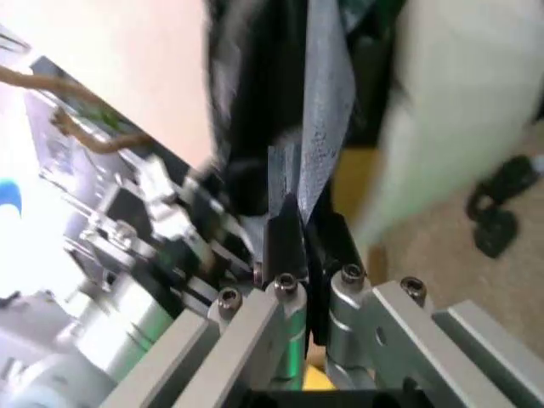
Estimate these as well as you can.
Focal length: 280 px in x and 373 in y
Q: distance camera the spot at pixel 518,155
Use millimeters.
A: 449 mm.
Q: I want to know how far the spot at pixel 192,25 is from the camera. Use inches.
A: 21.4 in.
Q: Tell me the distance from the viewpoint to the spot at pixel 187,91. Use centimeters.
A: 64.8 cm.
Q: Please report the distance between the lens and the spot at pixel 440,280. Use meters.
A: 0.496 m.
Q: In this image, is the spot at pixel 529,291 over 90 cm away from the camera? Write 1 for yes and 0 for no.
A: 0
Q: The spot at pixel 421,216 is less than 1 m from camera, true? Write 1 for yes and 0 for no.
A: 1
